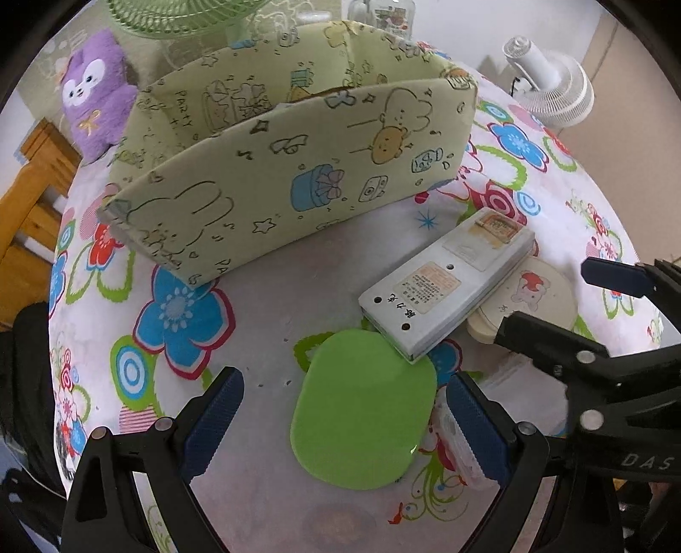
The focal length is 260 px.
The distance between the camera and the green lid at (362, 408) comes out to 0.132 m.
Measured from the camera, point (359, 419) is 0.130 m away.
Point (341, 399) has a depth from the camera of 0.134 m.
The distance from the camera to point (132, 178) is 0.088 m.
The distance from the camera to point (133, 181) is 0.070 m.
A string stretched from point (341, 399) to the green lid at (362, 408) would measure 0.013 m.
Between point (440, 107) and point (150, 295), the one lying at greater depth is point (150, 295).
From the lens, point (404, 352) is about 0.123 m away.
